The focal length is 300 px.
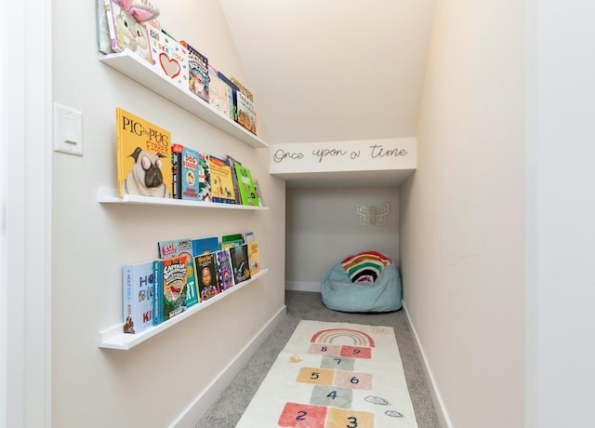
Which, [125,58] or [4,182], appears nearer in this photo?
[4,182]

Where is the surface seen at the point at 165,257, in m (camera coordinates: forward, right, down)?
(1.23, -0.55, 0.18)

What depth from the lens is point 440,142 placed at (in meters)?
1.51

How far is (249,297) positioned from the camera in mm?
2127

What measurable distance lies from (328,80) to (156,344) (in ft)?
6.13

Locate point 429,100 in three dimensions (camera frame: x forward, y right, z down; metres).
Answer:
(1.76, 0.78, -0.67)

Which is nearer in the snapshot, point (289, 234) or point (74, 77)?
point (74, 77)

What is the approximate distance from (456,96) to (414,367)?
1.69 metres

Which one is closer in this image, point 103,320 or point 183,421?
point 103,320

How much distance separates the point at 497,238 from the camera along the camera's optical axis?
807 millimetres

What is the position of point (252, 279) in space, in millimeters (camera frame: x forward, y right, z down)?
(1920, -291, 423)

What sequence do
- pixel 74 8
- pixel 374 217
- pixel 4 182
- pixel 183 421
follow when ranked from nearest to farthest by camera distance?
pixel 4 182 < pixel 74 8 < pixel 183 421 < pixel 374 217

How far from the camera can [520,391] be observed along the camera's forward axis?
67 cm

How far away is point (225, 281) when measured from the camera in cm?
160

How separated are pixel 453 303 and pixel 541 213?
2.61 feet

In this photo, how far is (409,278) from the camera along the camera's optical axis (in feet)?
9.08

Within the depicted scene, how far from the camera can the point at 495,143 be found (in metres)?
0.82

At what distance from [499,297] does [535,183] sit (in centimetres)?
35

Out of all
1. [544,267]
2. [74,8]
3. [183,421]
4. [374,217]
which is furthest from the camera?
[374,217]

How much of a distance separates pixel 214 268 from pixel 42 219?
82 centimetres

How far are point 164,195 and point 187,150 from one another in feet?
0.88

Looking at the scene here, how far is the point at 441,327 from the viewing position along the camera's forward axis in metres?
1.48

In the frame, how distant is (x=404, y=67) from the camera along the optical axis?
1.93m
